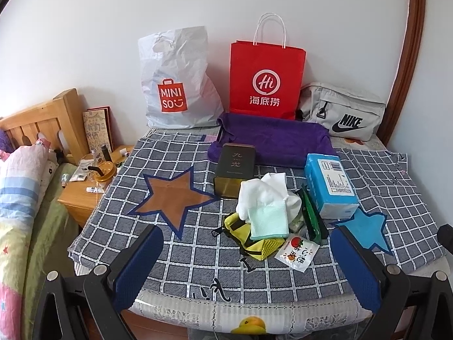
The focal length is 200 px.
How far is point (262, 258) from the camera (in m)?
0.319
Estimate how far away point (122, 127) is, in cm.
78.0
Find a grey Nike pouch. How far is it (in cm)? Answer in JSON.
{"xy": [345, 113], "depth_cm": 61.6}
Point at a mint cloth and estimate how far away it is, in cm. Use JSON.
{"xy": [268, 219], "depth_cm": 32.1}
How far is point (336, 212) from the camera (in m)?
0.384
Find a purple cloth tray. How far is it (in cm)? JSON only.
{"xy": [277, 139], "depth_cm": 61.0}
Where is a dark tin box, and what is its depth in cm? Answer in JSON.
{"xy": [234, 170], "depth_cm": 40.1}
